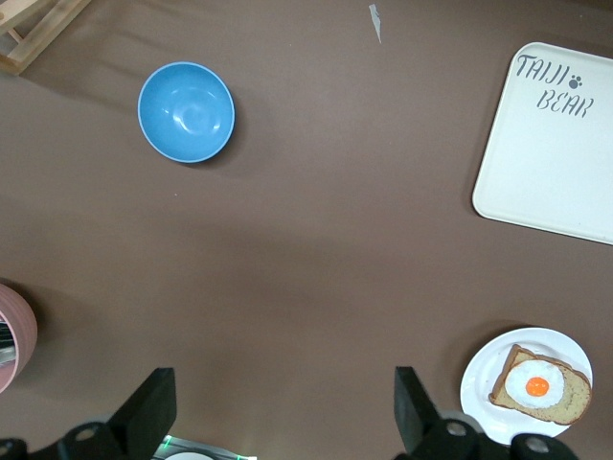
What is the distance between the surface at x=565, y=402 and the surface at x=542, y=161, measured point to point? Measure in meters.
Approx. 0.394 m
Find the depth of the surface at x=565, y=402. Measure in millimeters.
Approx. 600 mm
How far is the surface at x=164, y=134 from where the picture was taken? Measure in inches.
Approx. 21.3 in
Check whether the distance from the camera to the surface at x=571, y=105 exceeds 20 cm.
Yep
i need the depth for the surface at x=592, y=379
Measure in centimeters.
Approx. 65.0 cm
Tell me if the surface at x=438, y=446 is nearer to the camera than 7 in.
Yep
